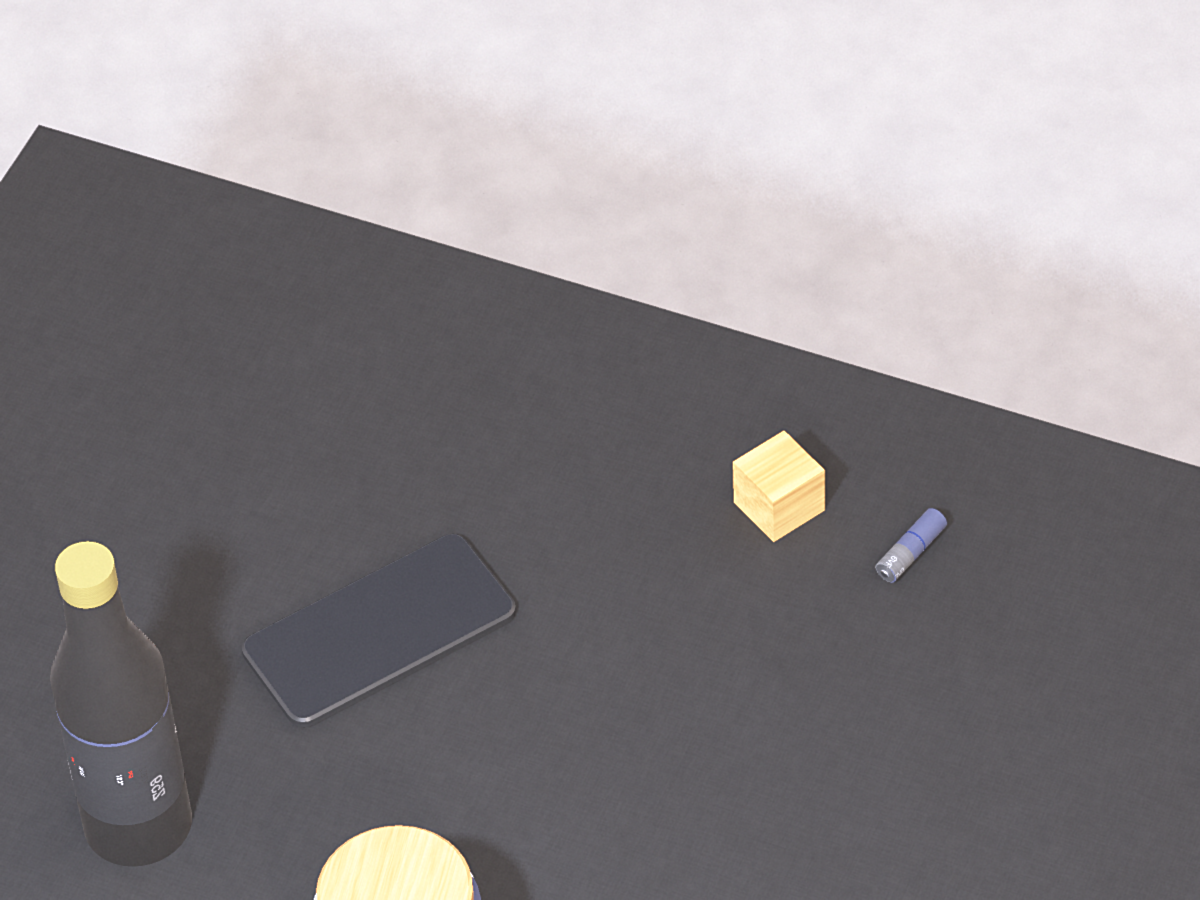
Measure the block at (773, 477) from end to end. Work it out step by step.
Real span ≈ 5.1 cm
Edge pixels: (755, 448), (802, 523)
Apparent span = √((802 - 755)² + (523 - 448)²) = 89 px
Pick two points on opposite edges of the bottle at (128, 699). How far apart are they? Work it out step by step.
Real span ≈ 5.9 cm
Edge pixels: (57, 714), (168, 692)
Apparent span = √((168 - 57)² + (714 - 692)²) = 113 px
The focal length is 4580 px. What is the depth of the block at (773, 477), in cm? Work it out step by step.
Depth = focal length × real span / apparent span = 4580 × 5.1 / 89 = 262.4 cm
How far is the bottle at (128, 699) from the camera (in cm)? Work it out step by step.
Depth = focal length × real span / apparent span = 4580 × 5.9 / 113 = 239.1 cm
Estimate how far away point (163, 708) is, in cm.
241.8
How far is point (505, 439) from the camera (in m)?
2.677
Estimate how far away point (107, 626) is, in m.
2.358
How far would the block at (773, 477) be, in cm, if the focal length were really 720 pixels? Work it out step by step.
Depth = focal length × real span / apparent span = 720 × 5.1 / 89 = 41.3 cm
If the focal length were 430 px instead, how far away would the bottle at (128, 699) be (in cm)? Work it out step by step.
Depth = focal length × real span / apparent span = 430 × 5.9 / 113 = 22.5 cm
